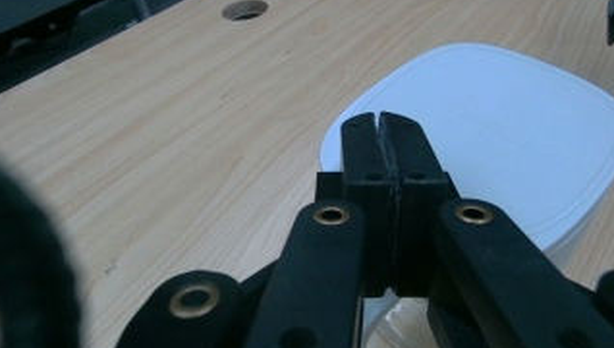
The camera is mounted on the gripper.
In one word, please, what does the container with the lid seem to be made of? Plastic
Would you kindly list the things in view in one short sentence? A black gripper and a clear container with a white lid are in view, with a wood-grain table that has a round hole in it.
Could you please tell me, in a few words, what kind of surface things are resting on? A light wood-grain tabletop.
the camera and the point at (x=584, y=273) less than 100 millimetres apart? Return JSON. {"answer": false}
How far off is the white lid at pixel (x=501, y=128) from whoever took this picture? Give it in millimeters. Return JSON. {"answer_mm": 115}
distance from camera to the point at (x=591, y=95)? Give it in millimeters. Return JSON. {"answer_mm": 119}
